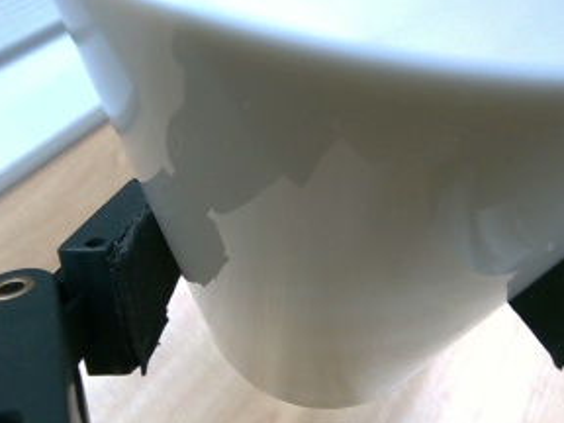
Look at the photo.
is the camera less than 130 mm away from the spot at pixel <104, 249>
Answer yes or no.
Yes.

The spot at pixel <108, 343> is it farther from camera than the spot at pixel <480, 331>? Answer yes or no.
No.

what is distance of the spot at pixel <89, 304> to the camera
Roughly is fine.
75 mm.

